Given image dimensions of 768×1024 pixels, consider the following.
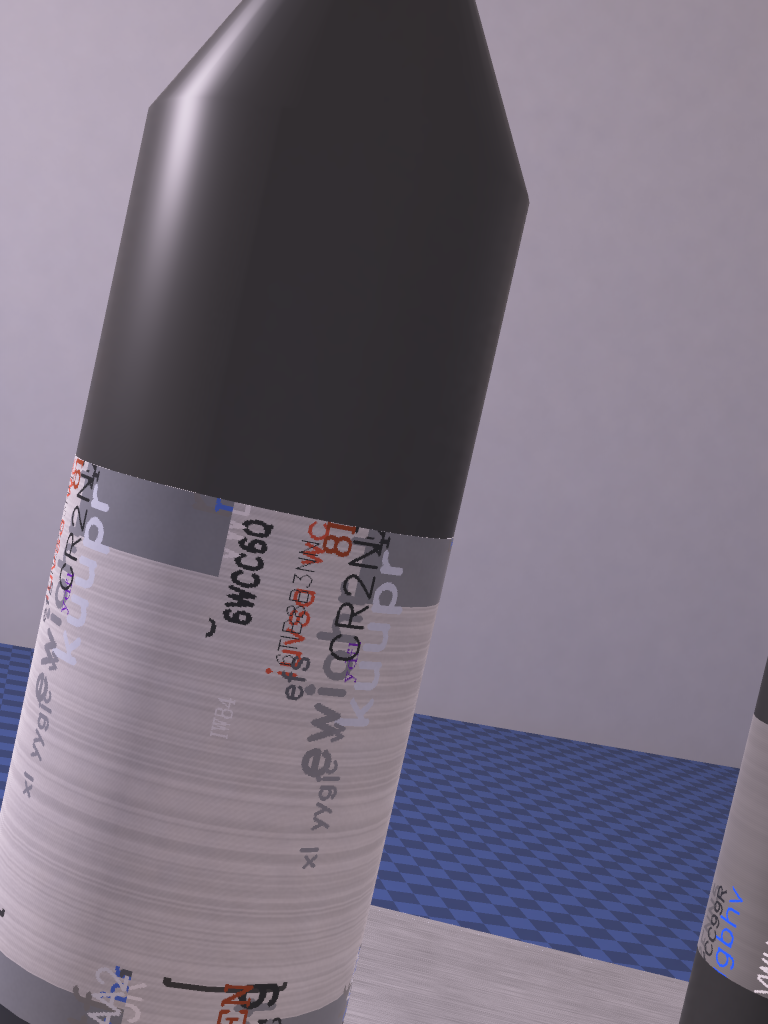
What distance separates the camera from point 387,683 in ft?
0.92

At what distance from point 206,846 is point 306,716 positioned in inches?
1.28

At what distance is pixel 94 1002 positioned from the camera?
0.880ft

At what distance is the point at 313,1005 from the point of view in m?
0.28

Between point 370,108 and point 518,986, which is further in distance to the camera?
point 518,986

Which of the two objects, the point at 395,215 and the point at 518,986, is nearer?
the point at 395,215

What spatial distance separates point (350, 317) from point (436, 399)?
0.03 m

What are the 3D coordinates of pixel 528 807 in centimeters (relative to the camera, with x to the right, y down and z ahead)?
(25.2, 51.4, 230.5)

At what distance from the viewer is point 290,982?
0.913ft

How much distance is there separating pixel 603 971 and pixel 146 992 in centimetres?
26.4

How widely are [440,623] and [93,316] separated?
975 millimetres

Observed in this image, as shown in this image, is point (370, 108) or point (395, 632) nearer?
point (370, 108)

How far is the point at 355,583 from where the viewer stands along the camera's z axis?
0.27 metres

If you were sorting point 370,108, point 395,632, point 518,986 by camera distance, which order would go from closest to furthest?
point 370,108, point 395,632, point 518,986

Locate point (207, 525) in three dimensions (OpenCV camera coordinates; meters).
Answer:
(-0.035, 0.003, 0.262)

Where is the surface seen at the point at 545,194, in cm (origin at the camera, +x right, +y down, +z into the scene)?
(34.5, -67.8, 282.9)

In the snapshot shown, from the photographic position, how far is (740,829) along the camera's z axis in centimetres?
39.8

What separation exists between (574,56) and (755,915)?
2672 millimetres

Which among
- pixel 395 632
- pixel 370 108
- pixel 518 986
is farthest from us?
pixel 518 986

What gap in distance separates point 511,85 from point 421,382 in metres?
2.67

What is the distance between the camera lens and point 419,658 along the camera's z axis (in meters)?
0.29

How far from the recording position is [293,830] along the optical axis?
0.27 m

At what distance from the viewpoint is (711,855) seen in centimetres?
225.8
